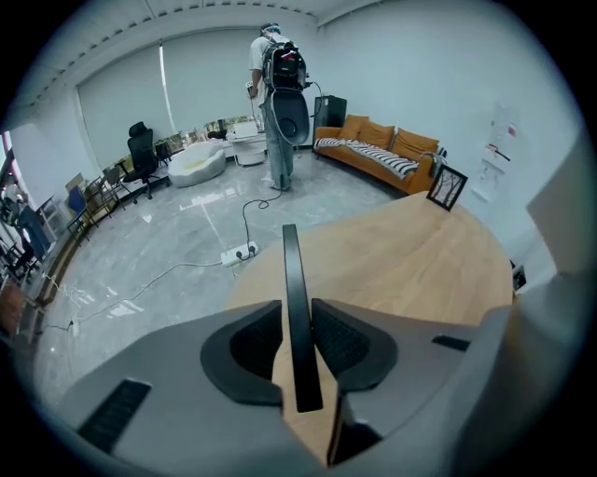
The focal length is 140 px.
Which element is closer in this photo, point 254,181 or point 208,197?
point 208,197

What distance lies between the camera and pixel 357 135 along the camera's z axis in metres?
1.705

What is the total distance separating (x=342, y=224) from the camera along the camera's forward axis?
317 millimetres

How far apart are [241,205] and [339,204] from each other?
88.3 centimetres

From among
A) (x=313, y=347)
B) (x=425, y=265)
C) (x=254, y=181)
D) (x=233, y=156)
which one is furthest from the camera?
(x=233, y=156)

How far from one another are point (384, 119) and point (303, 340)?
2402 millimetres

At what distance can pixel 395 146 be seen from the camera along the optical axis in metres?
1.318

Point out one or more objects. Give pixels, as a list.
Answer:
- backpack (279, 93)

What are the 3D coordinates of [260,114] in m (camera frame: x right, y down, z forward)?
(-0.677, -2.263, 2.124)

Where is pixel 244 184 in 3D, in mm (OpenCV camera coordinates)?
(-603, -575, 1532)

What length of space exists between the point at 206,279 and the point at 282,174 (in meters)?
1.062

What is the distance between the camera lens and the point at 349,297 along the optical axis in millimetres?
199

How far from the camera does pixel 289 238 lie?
5.43 inches

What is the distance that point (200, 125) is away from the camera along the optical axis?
1.791 m

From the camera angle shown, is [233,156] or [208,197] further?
[233,156]

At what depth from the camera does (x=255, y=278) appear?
22.1cm

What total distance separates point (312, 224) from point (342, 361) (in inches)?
38.53

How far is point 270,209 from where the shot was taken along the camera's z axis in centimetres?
116.5
